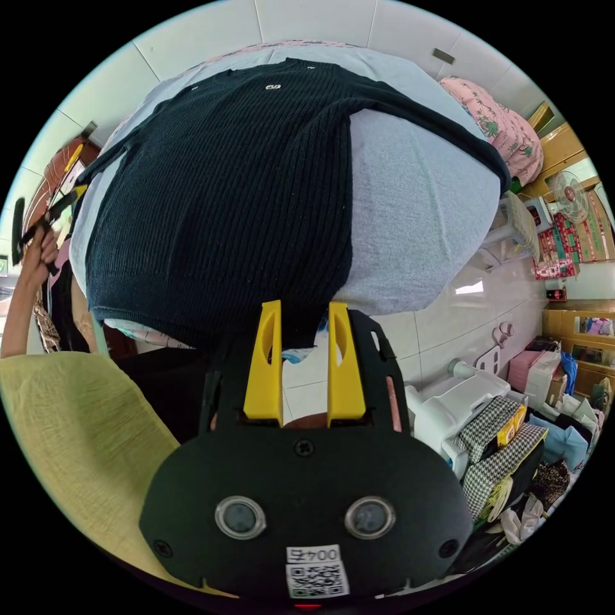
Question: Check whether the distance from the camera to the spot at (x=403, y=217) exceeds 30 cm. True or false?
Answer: false

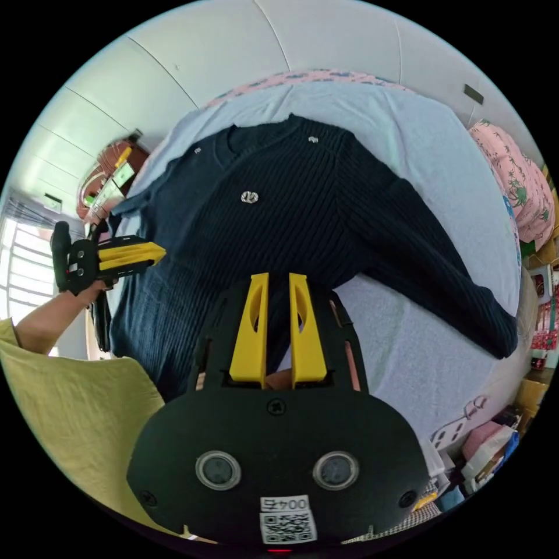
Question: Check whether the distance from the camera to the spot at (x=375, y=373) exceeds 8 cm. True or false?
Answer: true

